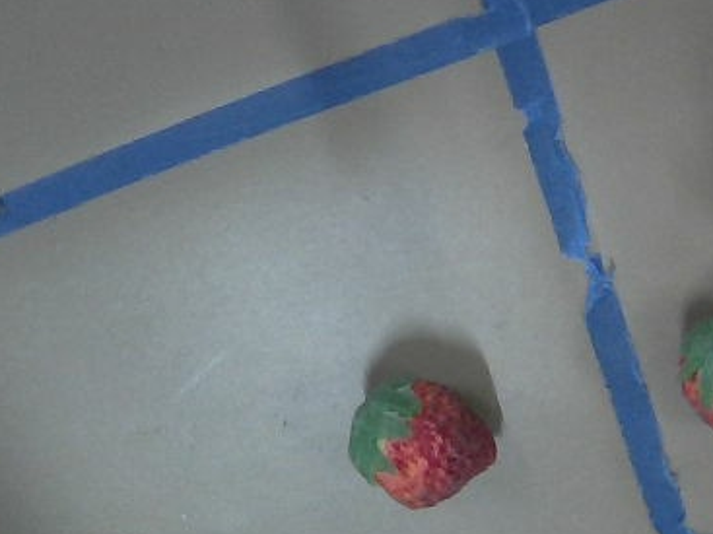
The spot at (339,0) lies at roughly 20.9 cm from the camera.
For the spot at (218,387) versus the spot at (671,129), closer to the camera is the spot at (671,129).
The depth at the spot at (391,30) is 21.1 cm.
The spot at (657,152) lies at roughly 21.8 cm from the camera.
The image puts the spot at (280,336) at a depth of 24.1 cm.
